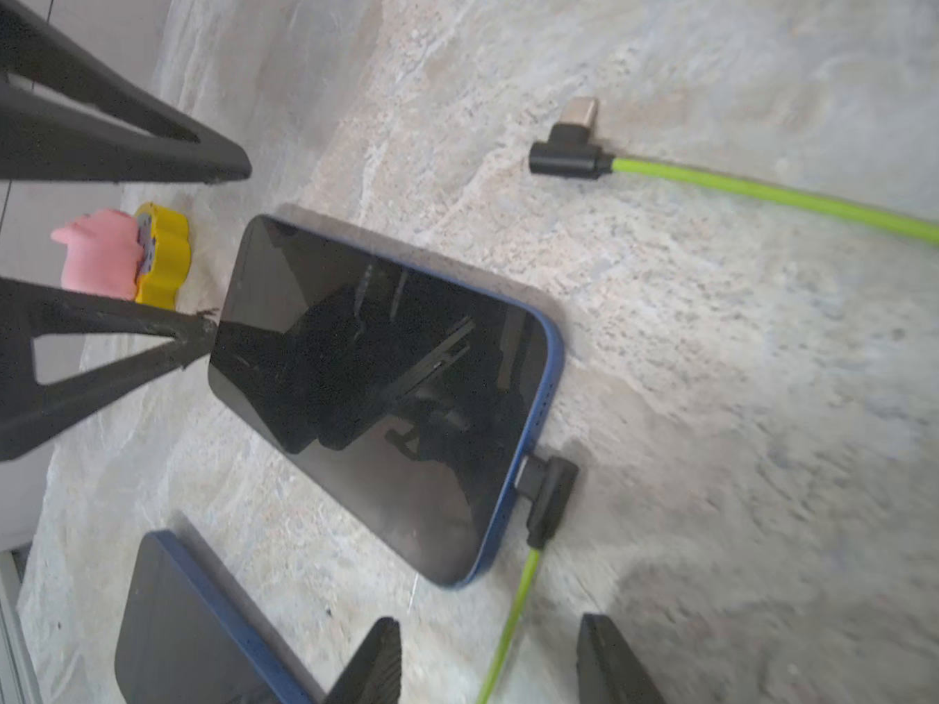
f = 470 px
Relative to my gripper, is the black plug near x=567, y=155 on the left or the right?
right

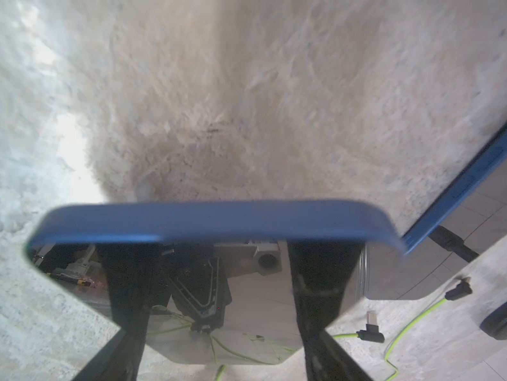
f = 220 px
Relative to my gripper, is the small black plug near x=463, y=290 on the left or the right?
right

